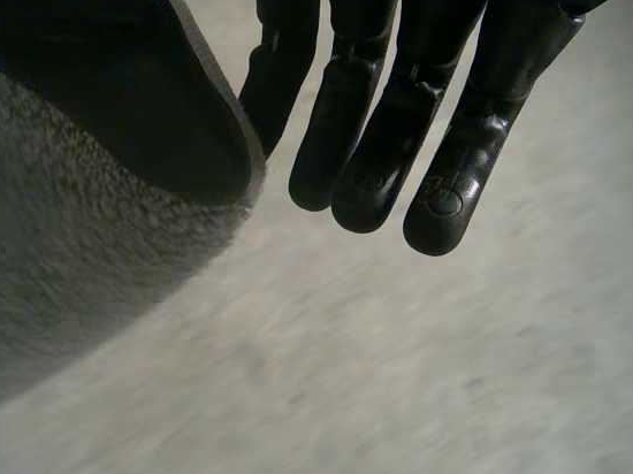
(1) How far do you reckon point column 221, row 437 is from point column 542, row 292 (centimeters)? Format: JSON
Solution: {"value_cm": 53.1}
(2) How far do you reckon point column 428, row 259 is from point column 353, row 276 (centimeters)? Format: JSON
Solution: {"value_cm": 12.6}
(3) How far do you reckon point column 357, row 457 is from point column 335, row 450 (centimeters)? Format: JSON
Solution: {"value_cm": 3.0}
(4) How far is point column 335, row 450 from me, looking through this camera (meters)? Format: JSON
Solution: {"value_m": 0.545}
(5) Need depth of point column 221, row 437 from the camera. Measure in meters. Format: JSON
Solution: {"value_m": 0.502}
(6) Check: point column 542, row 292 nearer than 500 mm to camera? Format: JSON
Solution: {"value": false}
